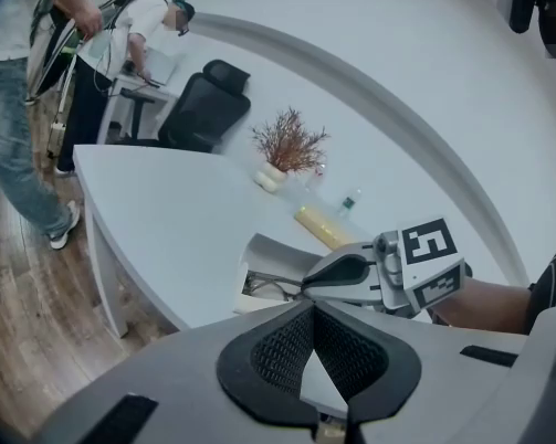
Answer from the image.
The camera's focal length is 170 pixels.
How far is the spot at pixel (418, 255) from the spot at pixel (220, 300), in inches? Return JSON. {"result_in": 8.3}
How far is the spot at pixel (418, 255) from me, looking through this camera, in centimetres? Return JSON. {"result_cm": 12.5}
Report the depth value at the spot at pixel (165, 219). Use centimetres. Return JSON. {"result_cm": 22.0}
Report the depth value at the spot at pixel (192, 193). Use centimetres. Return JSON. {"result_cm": 30.6}
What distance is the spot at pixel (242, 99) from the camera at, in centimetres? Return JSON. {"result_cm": 97.1}
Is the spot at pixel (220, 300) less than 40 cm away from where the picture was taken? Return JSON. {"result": true}
